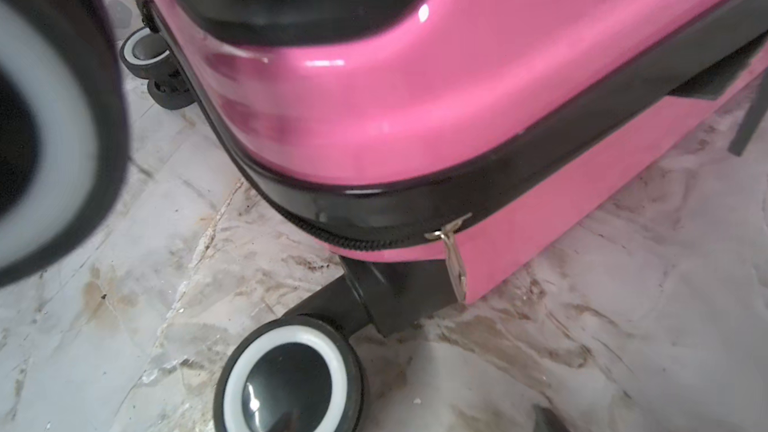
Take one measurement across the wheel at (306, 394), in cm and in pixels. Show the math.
Physical size ≈ 5.6 cm
Edge pixels: (218, 382), (363, 403)
Size in pixels = √((363 − 218)² + (403 − 382)²) = 147 px
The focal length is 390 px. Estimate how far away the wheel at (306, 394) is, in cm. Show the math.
Distance from the camera = focal length × physical size ÷ size in pixels = 390 × 5.6 ÷ 147 = 14.9 cm
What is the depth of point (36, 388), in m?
0.221
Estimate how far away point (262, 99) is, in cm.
7.9
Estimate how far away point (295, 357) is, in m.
0.146
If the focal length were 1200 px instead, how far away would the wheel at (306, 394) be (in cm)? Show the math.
Distance from the camera = focal length × physical size ÷ size in pixels = 1200 × 5.6 ÷ 147 = 45.7 cm
